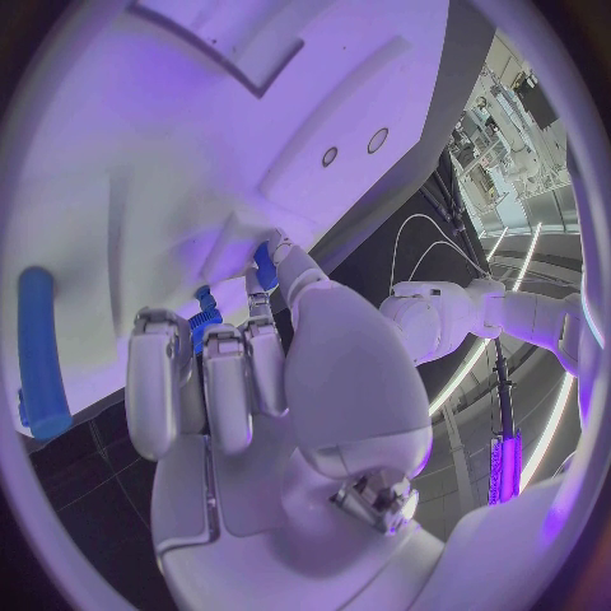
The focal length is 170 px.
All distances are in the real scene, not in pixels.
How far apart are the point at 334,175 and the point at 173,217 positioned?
4.33 inches

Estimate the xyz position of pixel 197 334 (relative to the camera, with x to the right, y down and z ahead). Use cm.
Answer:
(-10.5, 2.3, 15.9)

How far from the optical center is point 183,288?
11.1 cm

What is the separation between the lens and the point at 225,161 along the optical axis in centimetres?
6.2

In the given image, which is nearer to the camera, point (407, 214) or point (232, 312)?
point (232, 312)

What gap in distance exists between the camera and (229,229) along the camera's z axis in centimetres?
9.7

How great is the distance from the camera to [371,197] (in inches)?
9.10

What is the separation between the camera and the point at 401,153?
0.504ft

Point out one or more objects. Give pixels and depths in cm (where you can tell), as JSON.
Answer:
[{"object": "board", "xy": [255, 127], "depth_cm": 5.8}, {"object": "long blue bar", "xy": [41, 350]}]

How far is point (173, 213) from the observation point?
0.203 ft

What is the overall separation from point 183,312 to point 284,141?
137 millimetres

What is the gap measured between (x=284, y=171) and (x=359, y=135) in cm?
5.7

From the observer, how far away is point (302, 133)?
0.073 metres

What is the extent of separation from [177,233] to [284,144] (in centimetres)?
6.7

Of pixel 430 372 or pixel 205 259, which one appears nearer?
pixel 205 259

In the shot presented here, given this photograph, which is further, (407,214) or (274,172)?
(407,214)

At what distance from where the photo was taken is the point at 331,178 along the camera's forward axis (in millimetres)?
117

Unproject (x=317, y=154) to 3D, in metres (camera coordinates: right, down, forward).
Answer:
(0.011, -0.071, 0.086)
